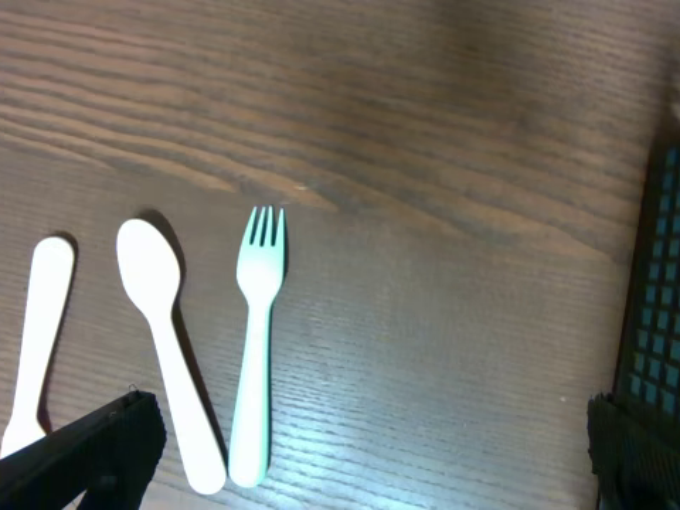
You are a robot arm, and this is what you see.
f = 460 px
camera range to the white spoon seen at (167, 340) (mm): 271
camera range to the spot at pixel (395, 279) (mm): 265
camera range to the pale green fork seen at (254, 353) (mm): 268
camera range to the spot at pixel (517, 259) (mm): 260
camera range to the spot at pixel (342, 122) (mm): 269
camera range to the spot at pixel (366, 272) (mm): 267
